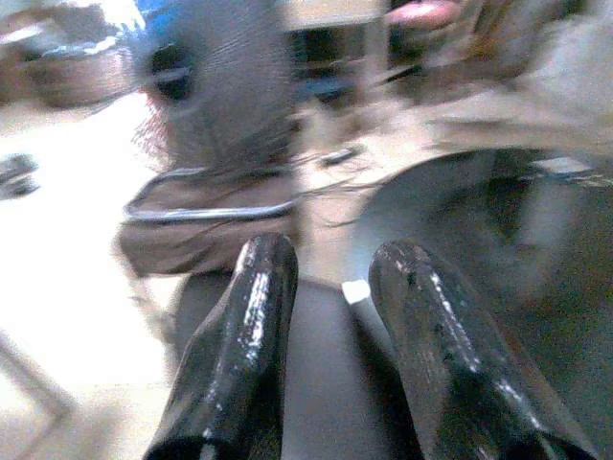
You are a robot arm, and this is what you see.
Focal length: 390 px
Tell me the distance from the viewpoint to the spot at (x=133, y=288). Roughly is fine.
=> Approximately 91 centimetres
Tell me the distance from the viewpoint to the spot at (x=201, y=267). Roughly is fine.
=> Approximately 84 centimetres
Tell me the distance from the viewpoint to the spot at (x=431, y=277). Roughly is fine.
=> Approximately 8 centimetres
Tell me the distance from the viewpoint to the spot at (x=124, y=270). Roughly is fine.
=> Approximately 87 centimetres
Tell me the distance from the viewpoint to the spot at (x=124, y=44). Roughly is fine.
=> Approximately 76 centimetres
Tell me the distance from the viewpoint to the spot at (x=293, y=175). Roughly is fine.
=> Approximately 97 centimetres
